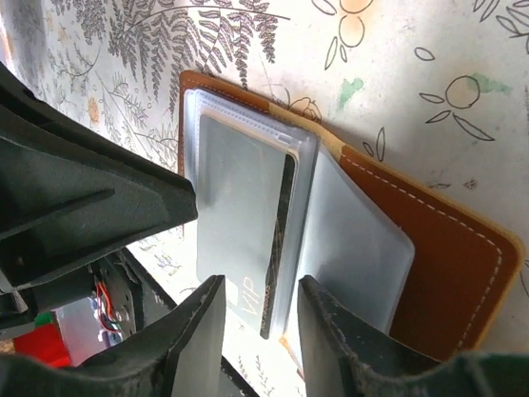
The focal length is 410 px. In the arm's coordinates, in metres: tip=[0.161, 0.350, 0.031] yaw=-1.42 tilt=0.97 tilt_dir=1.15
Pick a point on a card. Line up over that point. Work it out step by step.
Card: at (277, 245)
Where the gripper would land: (302, 266)
Gap right in the image ≈ -0.010 m
Gap up in the image ≈ 0.008 m
Image right, in the arm's axes = (cos(yaw), sin(yaw)) = (cos(-1.42), sin(-1.42)) = (0.150, -0.989)
Image up, in the arm's axes = (-sin(yaw), cos(yaw)) = (0.989, 0.150)
Move = gap right × image right + gap up × image up = -0.010 × (0.150, -0.989) + 0.008 × (0.989, 0.150) = (0.006, 0.011) m
Goal = tip + move = (0.161, 0.350) + (0.006, 0.011) = (0.167, 0.361) m
Distance to move = √(0.006² + 0.011²) = 0.013 m
Lined up before moving (within 0.02 m)? 0.013 < 0.02, so yes
